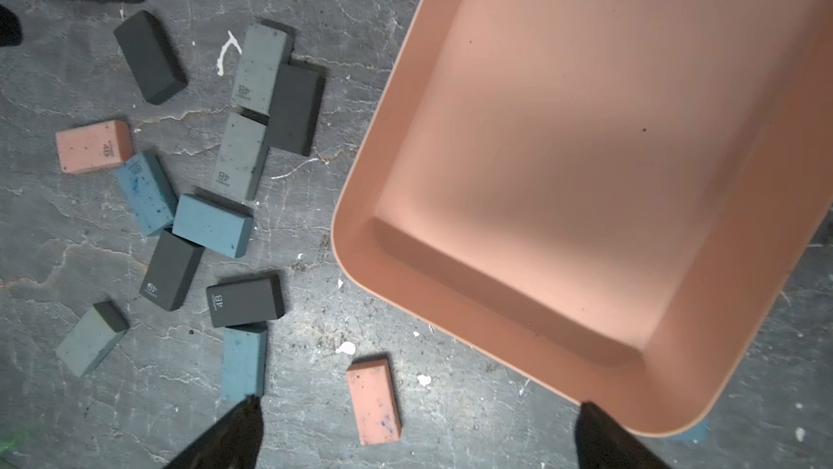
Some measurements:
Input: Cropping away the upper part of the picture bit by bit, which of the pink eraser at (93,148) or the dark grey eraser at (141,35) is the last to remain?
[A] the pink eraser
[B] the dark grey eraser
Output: [A] the pink eraser
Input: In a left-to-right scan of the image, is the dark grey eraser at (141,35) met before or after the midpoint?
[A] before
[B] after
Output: [A] before
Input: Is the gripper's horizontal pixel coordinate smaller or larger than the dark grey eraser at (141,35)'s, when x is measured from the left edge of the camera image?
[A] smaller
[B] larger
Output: [B] larger
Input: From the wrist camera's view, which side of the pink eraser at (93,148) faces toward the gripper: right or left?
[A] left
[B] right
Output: [B] right
